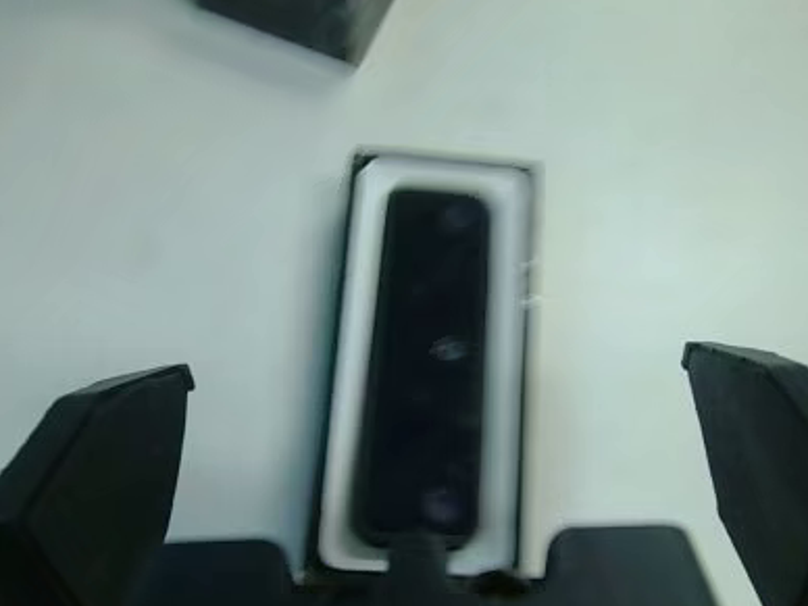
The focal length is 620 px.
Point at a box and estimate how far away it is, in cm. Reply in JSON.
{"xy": [344, 402], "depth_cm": 14.1}
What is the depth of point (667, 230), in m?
0.180
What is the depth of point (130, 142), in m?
0.171
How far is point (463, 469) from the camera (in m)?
0.139
